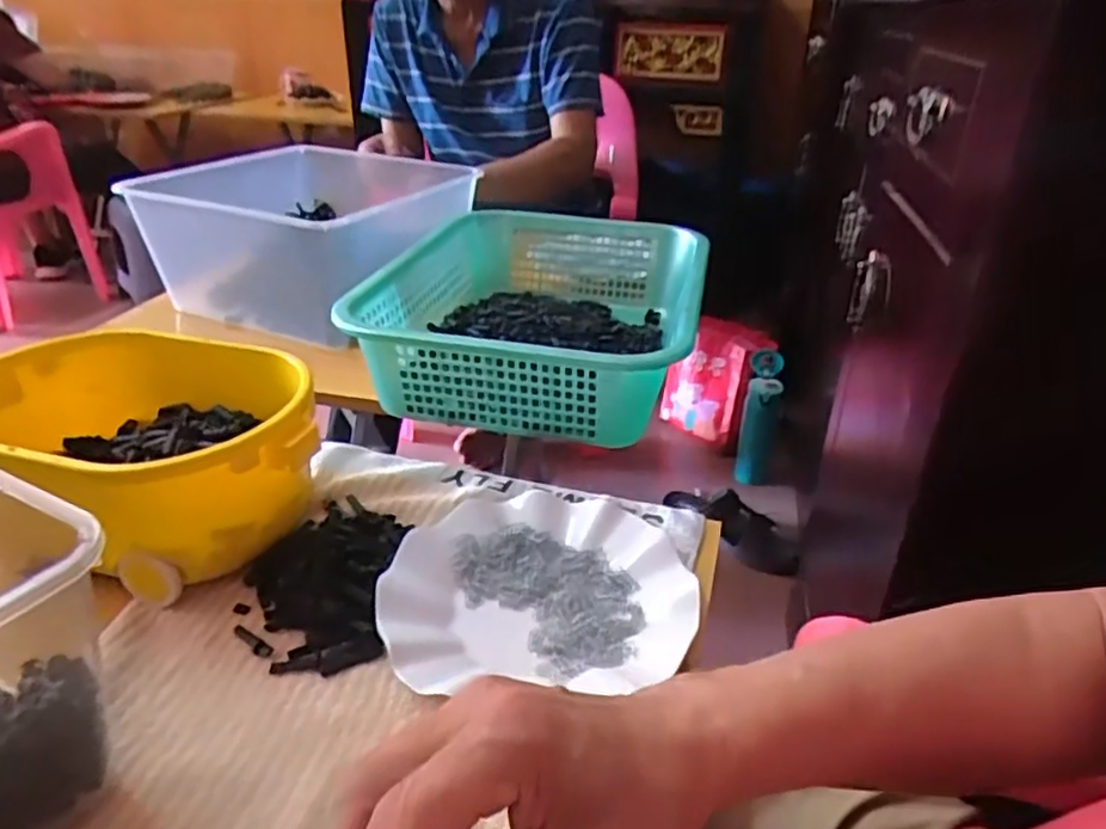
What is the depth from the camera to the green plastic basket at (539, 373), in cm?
75.6
